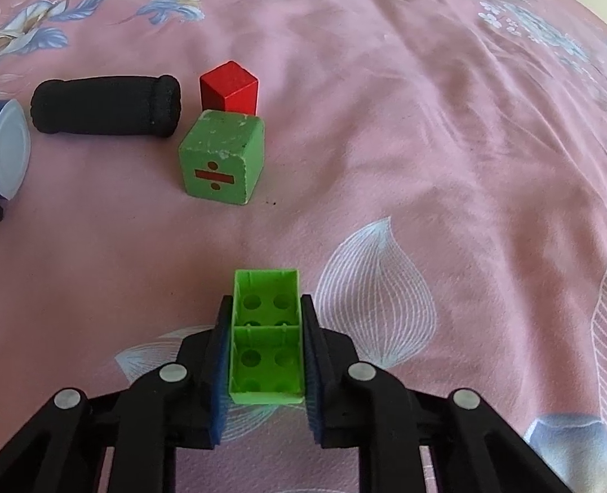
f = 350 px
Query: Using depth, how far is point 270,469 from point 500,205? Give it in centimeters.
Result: The straight-line distance between point 270,469 and point 500,205 is 16.4 centimeters.
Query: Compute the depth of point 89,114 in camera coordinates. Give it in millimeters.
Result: Point 89,114 has a depth from the camera of 139 millimeters.
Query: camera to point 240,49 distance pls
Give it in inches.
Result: The depth of point 240,49 is 8.1 inches.
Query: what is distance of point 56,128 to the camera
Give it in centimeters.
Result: In this image, the depth of point 56,128 is roughly 14.4 centimeters.
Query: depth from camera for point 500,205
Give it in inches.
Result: The range from the camera to point 500,205 is 6.5 inches.
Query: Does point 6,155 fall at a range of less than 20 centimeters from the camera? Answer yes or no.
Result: Yes
